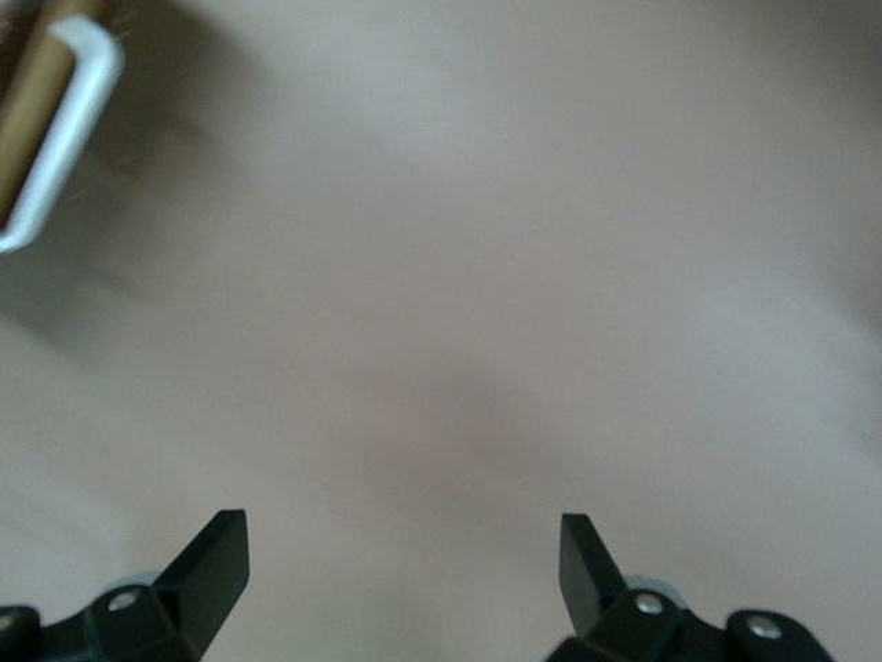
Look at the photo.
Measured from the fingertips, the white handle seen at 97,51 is 365 mm away.
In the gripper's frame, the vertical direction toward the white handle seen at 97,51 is up.
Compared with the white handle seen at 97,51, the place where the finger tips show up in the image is lower.
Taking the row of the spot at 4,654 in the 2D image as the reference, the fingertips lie above it.
